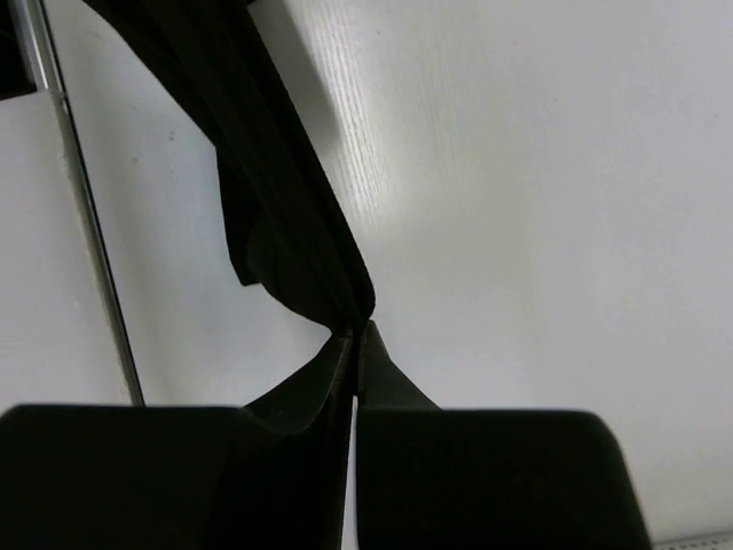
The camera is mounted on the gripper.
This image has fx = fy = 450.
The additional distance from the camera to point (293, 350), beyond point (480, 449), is 39.5 cm.
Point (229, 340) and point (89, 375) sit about 13.4 cm from each other.
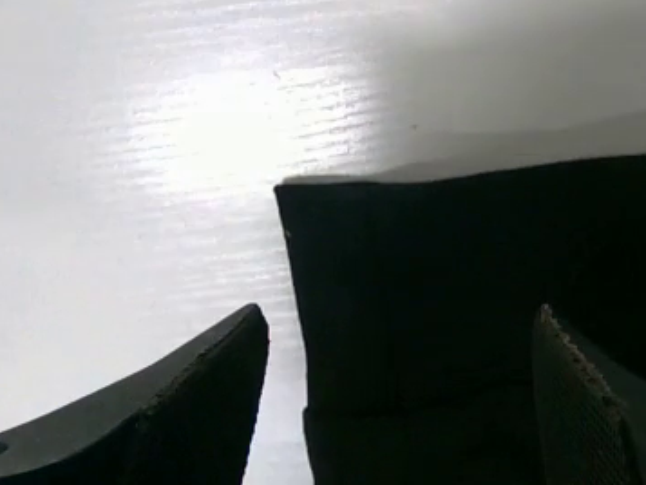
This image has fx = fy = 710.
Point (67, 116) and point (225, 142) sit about 4.5 cm from each other.
